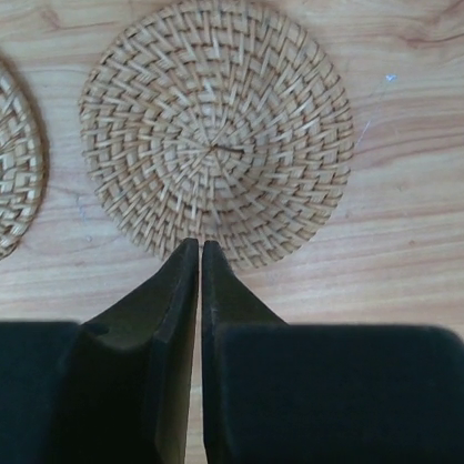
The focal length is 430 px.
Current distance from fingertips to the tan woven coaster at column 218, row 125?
Estimated at 0.044 m.
